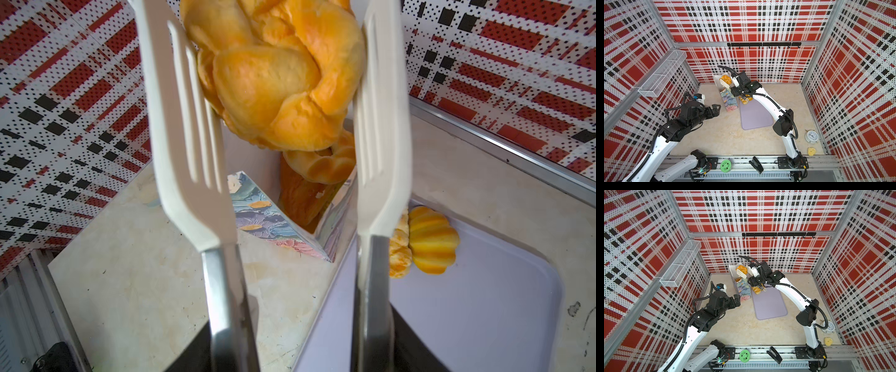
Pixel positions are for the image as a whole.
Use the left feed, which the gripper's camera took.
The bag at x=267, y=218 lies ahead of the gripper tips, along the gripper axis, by 10 cm.
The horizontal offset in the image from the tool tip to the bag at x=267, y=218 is 3 cm to the left.
